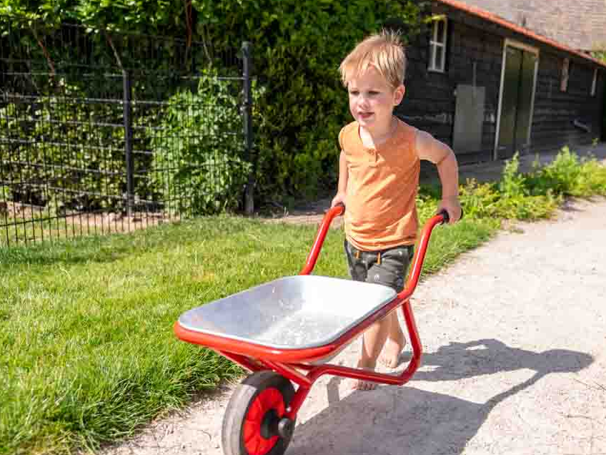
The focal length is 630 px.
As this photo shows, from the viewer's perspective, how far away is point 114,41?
7.30 m

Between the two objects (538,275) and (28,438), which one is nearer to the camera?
(28,438)

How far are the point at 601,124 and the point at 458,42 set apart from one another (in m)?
15.6

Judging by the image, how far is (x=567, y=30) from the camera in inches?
1219

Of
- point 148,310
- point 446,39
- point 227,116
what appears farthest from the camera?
point 446,39

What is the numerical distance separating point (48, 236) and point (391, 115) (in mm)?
4646

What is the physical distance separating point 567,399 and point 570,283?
2249 millimetres

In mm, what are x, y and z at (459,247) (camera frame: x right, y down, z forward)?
(1485, 187, 6047)

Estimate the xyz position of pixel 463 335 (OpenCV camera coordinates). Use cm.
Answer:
(100, 67, 398)

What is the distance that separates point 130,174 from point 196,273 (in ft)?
9.03

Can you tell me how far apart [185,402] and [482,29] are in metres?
11.9

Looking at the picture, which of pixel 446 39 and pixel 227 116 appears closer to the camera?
pixel 227 116

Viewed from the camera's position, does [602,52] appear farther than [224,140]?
Yes

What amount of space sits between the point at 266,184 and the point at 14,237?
9.40 feet

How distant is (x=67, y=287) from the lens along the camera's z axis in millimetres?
4199

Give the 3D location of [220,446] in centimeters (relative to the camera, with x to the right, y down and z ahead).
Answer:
(-34, 90, 260)

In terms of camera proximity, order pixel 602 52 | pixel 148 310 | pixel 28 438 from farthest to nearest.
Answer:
pixel 602 52
pixel 148 310
pixel 28 438

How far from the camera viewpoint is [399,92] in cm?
281

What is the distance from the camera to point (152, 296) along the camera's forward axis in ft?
13.2

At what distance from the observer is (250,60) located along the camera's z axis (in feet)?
22.5

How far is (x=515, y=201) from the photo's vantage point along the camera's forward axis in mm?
7914

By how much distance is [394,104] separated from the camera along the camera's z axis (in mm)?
2888

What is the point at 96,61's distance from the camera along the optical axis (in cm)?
748
